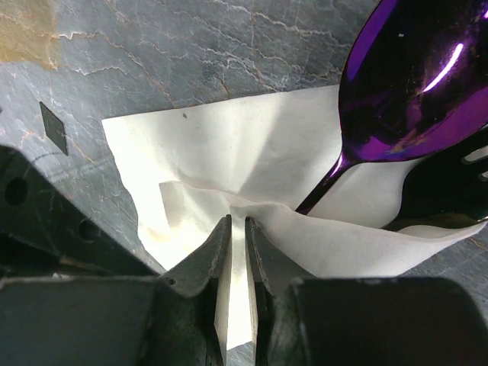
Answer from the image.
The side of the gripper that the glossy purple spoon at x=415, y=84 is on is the right.
